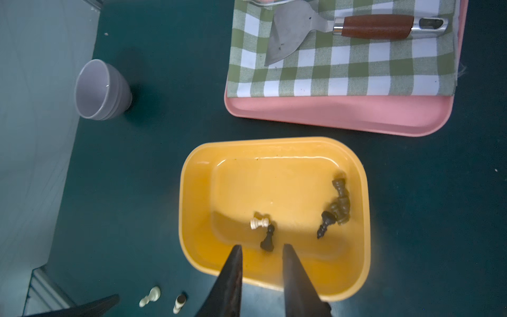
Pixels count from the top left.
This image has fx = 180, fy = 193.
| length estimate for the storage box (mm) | 244 |
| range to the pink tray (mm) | 254 |
